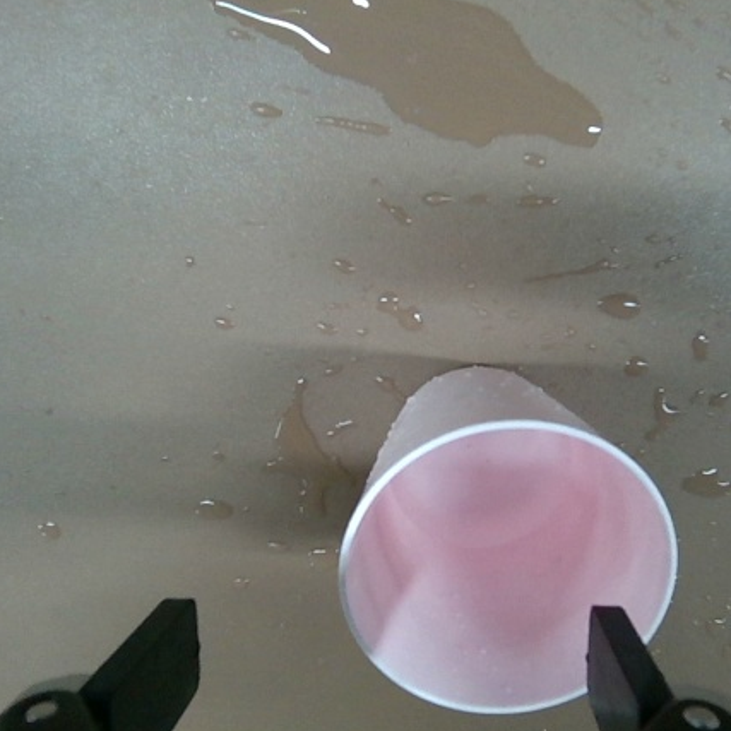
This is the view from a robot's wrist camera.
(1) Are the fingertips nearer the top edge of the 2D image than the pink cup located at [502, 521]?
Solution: no
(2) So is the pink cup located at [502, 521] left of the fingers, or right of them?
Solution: right
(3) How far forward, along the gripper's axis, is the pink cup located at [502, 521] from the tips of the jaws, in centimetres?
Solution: 6.9
